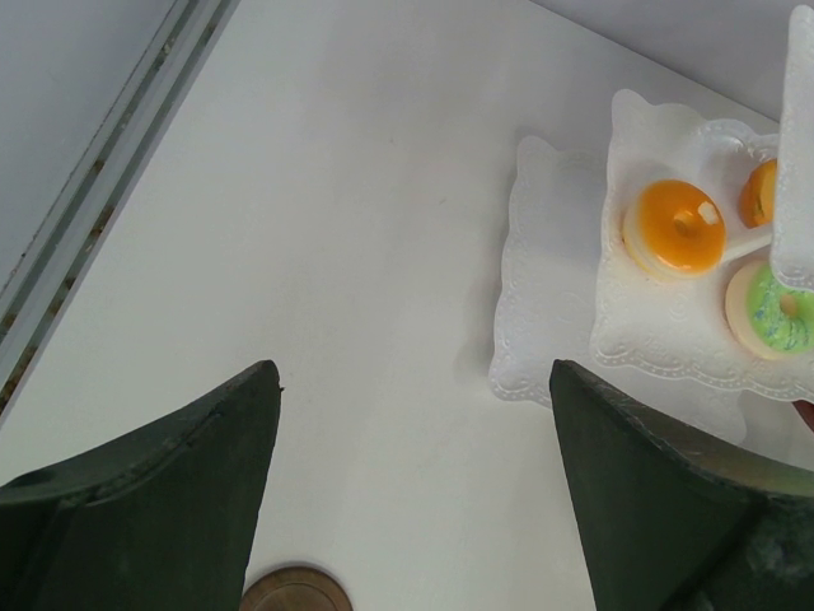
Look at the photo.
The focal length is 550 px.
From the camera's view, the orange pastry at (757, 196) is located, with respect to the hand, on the right.
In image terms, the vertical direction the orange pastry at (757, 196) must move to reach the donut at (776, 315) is down.
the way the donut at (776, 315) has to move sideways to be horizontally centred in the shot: left.
